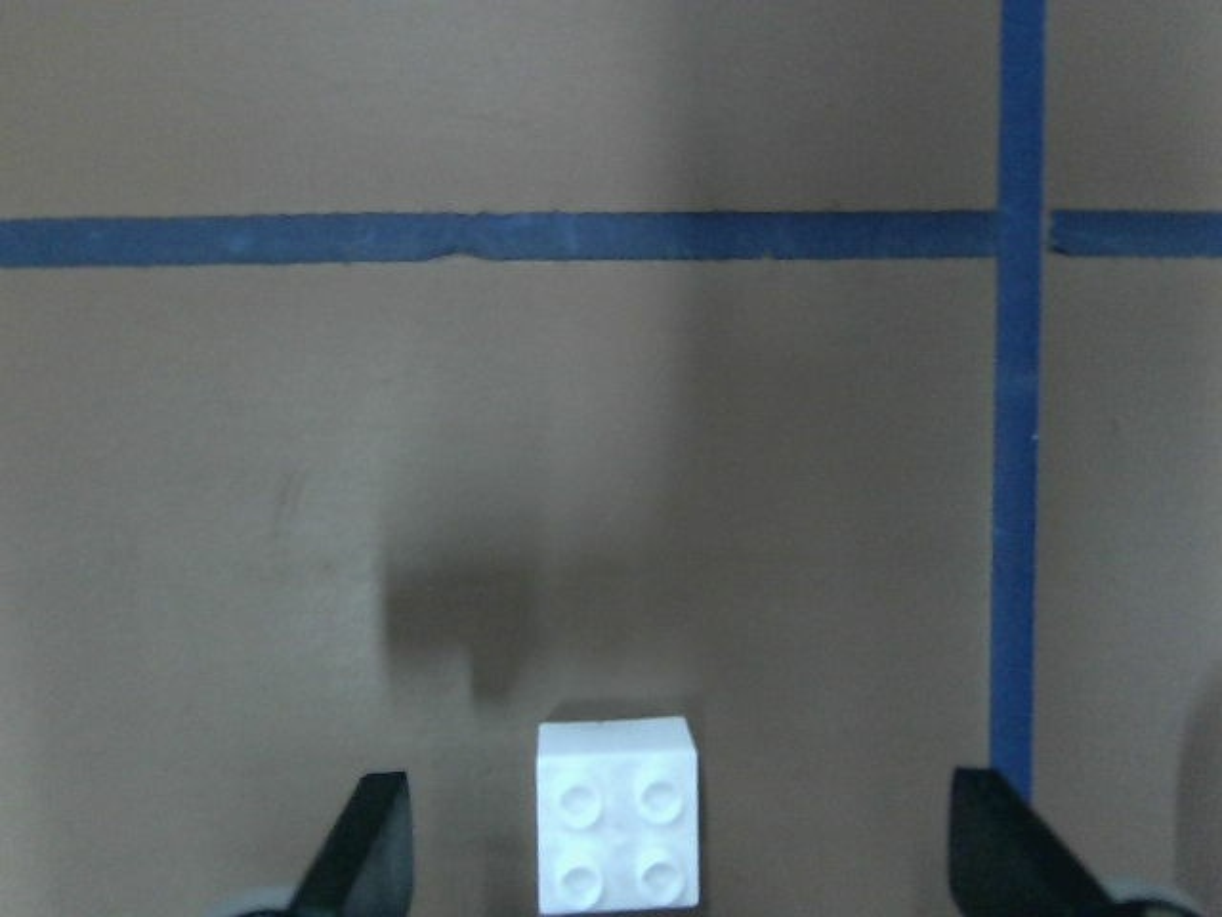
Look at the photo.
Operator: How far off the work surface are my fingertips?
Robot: Around 1.4 inches
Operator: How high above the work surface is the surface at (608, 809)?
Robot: Around 0.7 inches
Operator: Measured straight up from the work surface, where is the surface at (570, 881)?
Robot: Around 0.8 inches
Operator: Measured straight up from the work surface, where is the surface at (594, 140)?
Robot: Around 0.0 inches
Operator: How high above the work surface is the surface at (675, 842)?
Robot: Around 0.7 inches
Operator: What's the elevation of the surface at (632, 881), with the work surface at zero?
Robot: Around 0.8 inches
